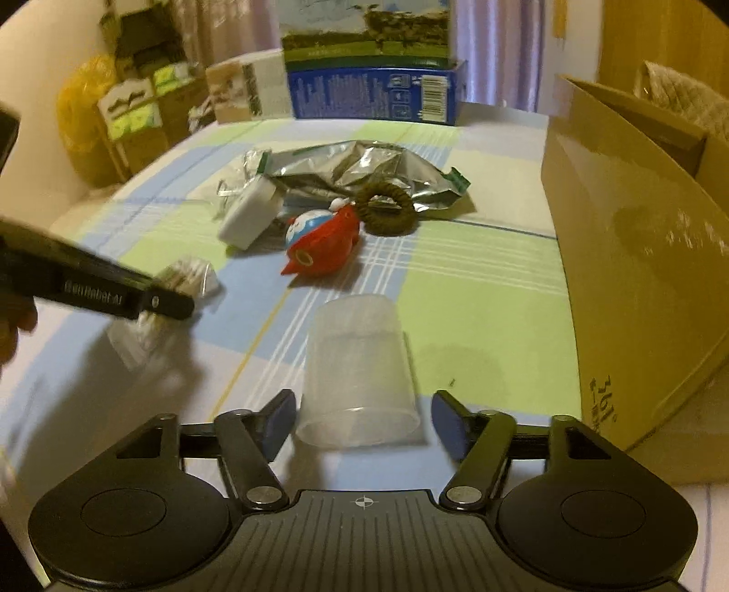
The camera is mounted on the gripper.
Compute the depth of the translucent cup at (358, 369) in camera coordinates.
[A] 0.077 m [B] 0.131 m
B
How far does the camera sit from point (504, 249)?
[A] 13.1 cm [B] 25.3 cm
B
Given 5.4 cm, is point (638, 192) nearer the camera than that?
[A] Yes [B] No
B
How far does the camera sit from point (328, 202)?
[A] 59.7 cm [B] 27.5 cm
B
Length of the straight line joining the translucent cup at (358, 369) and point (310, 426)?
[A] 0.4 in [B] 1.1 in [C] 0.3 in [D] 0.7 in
B
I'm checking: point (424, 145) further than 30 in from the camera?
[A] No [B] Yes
A
